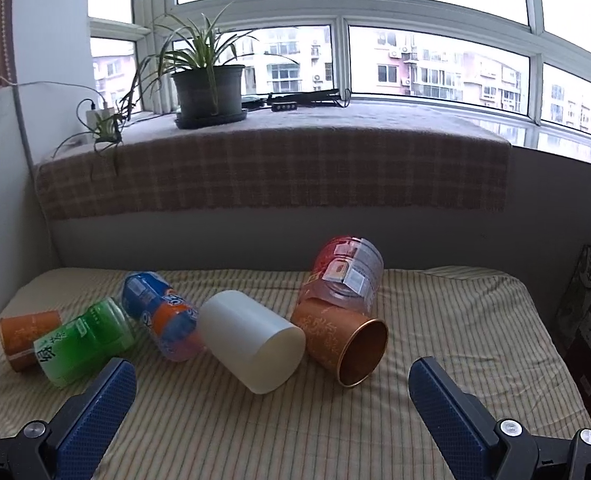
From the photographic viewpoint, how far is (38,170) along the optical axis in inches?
20.28

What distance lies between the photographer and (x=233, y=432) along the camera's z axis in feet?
0.82

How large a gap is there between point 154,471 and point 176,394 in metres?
0.09

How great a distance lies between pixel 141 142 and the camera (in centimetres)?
50.2

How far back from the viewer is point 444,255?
22.10 inches

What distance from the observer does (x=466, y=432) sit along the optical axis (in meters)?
0.07

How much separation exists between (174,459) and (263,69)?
4.157 feet

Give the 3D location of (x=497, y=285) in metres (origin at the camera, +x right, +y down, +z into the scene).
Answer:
(0.299, 0.060, 0.409)

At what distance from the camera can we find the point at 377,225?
547 millimetres

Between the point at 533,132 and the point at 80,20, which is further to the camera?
the point at 533,132

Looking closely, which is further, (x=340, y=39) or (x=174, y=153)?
(x=340, y=39)

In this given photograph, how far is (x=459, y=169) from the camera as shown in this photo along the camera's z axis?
19.31 inches

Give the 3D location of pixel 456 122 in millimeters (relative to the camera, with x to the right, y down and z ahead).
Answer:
(341, -254, 599)

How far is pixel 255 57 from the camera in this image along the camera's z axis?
1125 mm

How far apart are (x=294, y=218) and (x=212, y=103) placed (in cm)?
26.7

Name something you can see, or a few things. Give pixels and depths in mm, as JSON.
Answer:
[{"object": "checked sill cloth", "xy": [274, 172], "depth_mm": 515}, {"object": "potted spider plant", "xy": [209, 90], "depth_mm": 547}]

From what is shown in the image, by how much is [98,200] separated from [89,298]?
21.9cm

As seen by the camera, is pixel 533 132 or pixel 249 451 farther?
pixel 533 132
